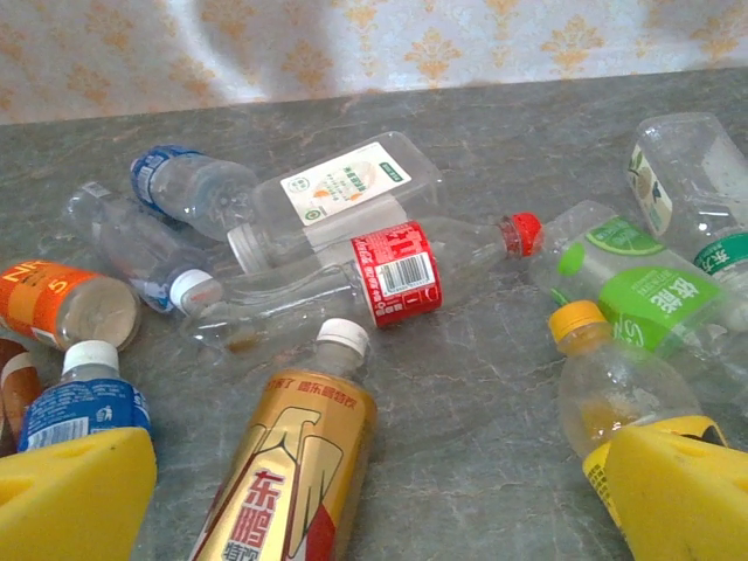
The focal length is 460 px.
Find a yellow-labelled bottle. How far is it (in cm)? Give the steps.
Pixel: (614, 386)
Edges: (566, 434), (665, 362)
Size in pixels = √((665 - 566)² + (434 - 362)²) = 122 px
True size ≈ 6.1 cm
Depth = focal length × true size / size in pixels = 460 × 6.1 / 122 = 23.0 cm
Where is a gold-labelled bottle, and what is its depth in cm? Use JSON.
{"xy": [286, 499], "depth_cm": 19.7}
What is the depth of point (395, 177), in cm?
34.3
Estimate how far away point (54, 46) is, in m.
0.531
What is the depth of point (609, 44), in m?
0.465
